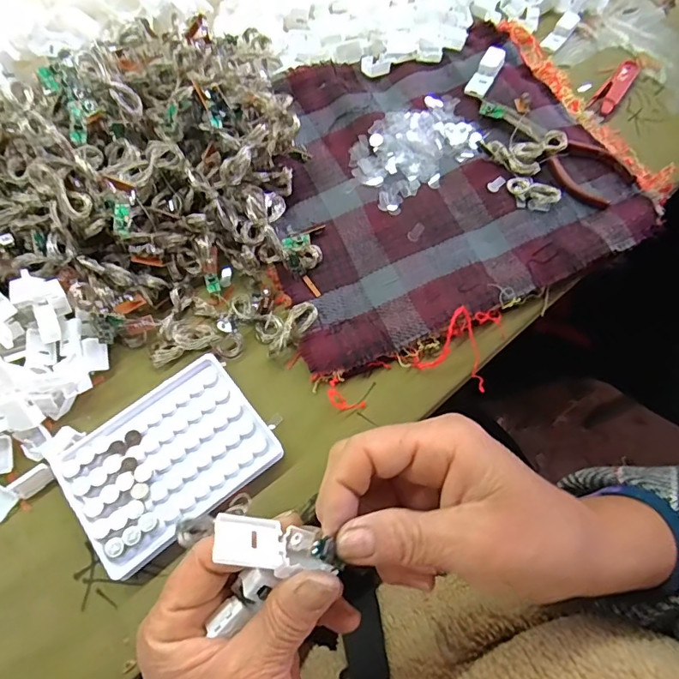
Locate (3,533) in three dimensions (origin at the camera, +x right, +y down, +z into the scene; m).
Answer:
(-0.226, 0.131, 0.324)

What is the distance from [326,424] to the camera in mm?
350

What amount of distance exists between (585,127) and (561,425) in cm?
81.1

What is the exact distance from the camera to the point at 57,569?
313 millimetres

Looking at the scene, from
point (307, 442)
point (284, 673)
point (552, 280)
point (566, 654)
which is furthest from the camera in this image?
point (552, 280)

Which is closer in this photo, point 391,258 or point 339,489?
point 339,489

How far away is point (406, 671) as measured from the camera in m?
0.30

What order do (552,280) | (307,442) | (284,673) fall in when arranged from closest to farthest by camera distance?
(284,673)
(307,442)
(552,280)

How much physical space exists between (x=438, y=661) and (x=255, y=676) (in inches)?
6.29

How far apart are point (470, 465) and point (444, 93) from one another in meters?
0.40

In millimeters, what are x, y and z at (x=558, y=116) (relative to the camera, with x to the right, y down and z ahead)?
(208, -212, 457)

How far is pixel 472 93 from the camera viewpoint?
1.509 ft

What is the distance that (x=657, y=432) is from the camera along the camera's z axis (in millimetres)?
1046

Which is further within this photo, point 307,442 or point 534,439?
point 534,439

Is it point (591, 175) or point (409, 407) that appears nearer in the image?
point (409, 407)

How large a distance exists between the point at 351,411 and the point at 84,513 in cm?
18.9

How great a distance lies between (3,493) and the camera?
12.99 inches

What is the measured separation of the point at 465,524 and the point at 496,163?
0.34 metres

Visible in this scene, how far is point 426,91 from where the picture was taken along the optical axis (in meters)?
0.47

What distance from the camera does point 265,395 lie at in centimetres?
36.3

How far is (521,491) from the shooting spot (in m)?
0.20

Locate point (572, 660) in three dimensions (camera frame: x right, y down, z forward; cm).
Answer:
(10.0, 13.8, 20.8)

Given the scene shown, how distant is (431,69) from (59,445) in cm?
47.0
